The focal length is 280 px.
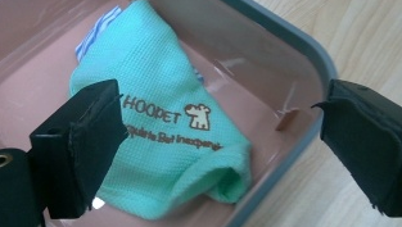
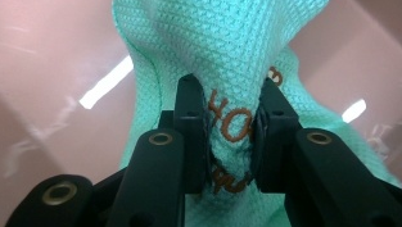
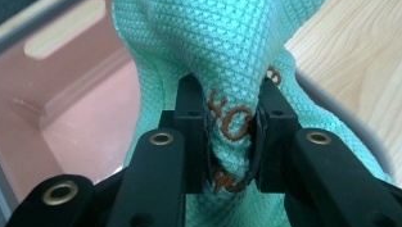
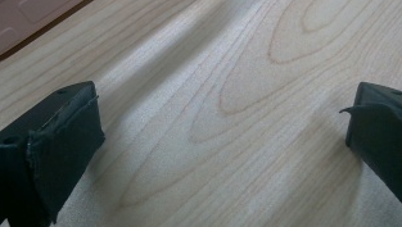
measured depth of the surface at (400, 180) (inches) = 2.8
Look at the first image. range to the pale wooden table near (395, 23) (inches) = 10.0
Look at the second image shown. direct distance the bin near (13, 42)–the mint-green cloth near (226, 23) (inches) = 5.8
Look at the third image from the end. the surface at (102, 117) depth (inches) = 6.3
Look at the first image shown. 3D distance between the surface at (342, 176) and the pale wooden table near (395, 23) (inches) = 6.3
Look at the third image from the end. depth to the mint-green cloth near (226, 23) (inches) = 3.3
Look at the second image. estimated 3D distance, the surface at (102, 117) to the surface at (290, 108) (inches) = 4.5
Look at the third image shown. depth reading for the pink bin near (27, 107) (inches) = 11.1
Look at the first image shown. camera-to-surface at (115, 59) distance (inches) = 7.9
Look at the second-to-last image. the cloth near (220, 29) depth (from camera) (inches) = 3.3
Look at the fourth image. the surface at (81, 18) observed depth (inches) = 4.7
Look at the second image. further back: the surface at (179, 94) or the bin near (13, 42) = bin near (13, 42)
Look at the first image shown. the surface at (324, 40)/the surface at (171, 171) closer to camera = surface at (171, 171)
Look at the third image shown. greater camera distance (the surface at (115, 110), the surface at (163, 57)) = surface at (115, 110)
